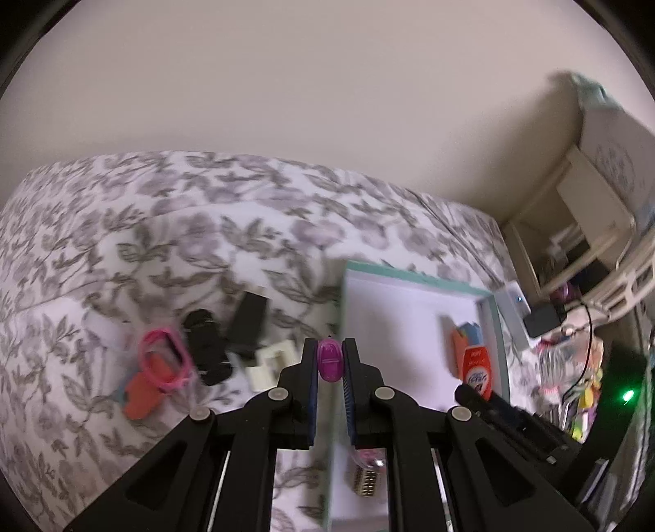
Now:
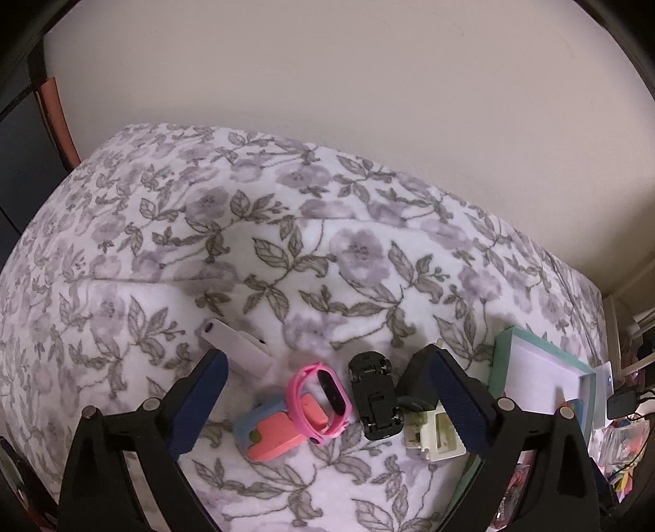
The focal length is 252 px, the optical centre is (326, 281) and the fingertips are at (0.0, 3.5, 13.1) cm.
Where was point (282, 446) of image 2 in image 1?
[146, 402]
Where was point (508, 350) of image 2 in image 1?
[346, 285]
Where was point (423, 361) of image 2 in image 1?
[240, 309]
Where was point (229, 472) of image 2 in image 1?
[124, 438]
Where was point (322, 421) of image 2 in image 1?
[166, 374]
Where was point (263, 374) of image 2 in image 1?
[127, 347]
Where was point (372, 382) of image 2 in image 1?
[199, 334]
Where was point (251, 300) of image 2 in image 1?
[115, 291]
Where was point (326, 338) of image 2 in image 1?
[169, 308]
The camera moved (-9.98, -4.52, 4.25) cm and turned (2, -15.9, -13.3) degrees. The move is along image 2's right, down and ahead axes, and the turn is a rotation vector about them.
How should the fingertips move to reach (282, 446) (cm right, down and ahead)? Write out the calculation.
In image 1: (146, 402)
Lens distortion: too large to triangulate
Depth ≈ 15.8 cm
Right of the camera ≈ -3.3 cm
Down from the camera ≈ 12.4 cm
Offset = (right, down, depth) − fingertips = (-3.3, 12.4, 15.8) − (0.0, 3.5, 13.1) = (-3.3, 8.9, 2.7) cm
Between the fingers? no
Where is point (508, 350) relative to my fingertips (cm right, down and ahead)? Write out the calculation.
In image 1: (346, 285)
Lens distortion: too large to triangulate
Depth ≈ 20.1 cm
Right of the camera ≈ 18.6 cm
Down from the camera ≈ 7.0 cm
Offset = (right, down, depth) − fingertips = (18.6, 7.0, 20.1) − (0.0, 3.5, 13.1) = (18.6, 3.5, 7.0) cm
Between the fingers? no
